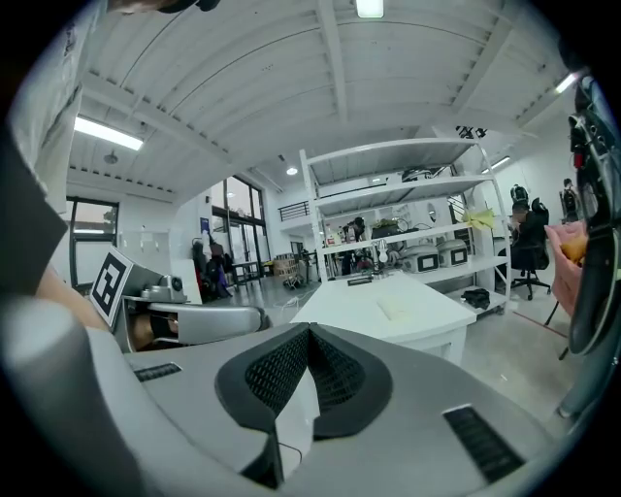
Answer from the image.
From this vantage point, how far off is point (290, 116), in meters? Tell me briefly.
1.56 m, roughly.
Please report the distance between the lens and the block at (398, 307). I need it in meters. Tell me briefly.
Somewhere near 0.46 m.
Calculate the distance from the block at (398, 307) to point (251, 128). I need it in meters. Answer in a sentence.
That's roughly 2.50 m.
If you measured straight from point (269, 122) to point (241, 245) with a ruler, what would you get, in meters? Answer in a sentence.
It's about 4.35 m.
As seen in the photo, which lies farther from the camera: point (208, 170) or point (286, 260)? Answer in a sentence.
Point (286, 260) lies farther out.
